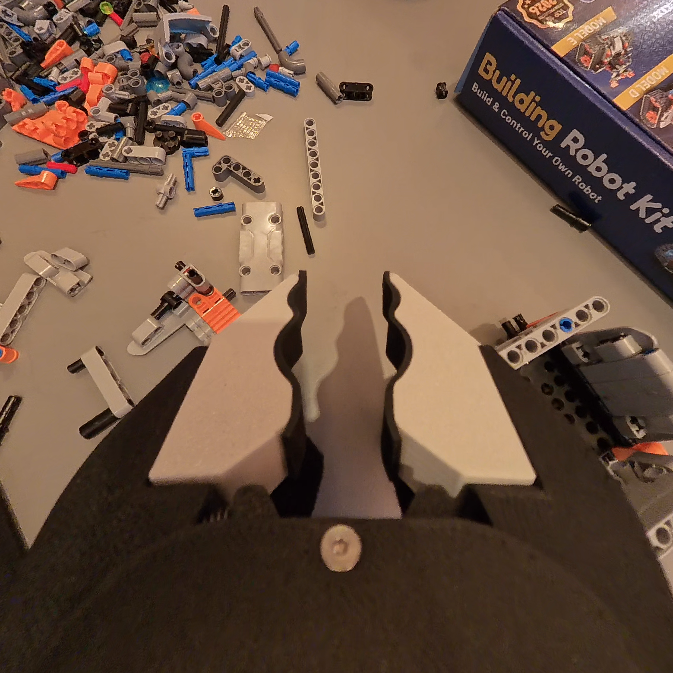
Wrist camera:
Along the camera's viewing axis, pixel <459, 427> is 2.9 inches out.
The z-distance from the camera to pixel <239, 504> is 2.4 inches.
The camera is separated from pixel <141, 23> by 9.2 inches.
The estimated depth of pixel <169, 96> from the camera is 8.6 inches.
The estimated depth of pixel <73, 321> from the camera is 7.6 inches.
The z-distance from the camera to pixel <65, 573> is 2.1 inches.
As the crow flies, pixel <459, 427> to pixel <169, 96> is 10.5 inches.
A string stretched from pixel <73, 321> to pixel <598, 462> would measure 9.1 inches.
